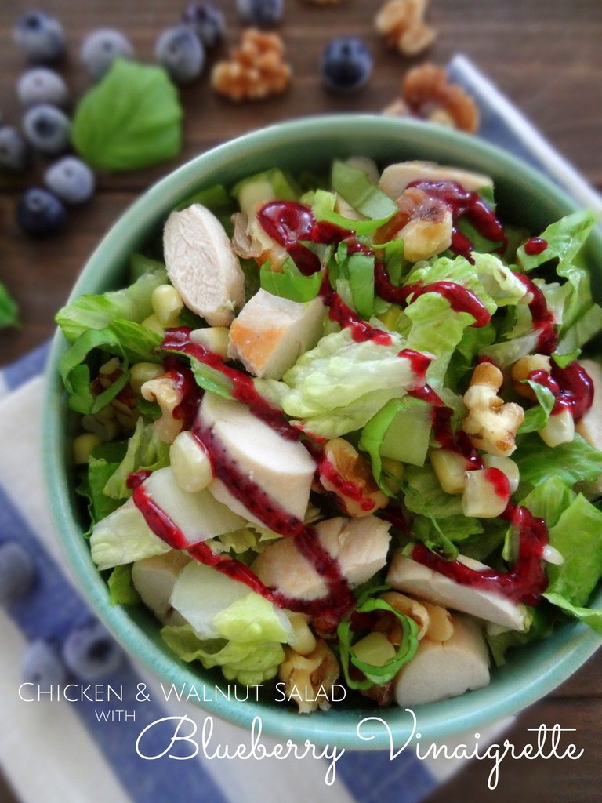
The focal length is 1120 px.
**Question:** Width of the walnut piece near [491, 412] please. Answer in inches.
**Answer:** 0.5 inches

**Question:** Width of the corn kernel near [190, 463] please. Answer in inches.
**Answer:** 0.3 inches

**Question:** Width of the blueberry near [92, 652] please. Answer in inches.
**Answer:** 0.6 inches

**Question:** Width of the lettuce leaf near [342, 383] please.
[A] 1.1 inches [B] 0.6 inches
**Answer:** [A] 1.1 inches

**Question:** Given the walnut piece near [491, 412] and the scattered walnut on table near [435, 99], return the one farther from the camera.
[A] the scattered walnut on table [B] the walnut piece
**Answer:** [A] the scattered walnut on table

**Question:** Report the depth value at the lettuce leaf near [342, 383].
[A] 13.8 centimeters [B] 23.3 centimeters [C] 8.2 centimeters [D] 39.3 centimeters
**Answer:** [B] 23.3 centimeters

